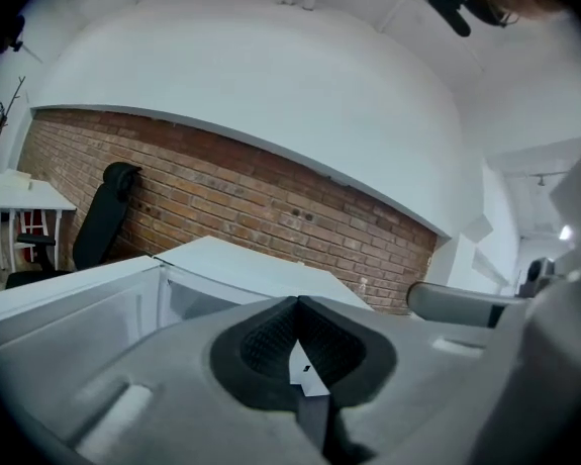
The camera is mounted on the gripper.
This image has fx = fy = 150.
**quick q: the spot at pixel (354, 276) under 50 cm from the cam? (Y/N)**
N

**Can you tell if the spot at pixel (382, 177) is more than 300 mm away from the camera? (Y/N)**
Y

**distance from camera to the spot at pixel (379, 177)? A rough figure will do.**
65 cm

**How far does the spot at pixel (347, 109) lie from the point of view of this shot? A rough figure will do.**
60 cm

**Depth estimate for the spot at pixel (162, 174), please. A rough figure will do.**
62 cm

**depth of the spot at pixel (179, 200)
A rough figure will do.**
65 cm

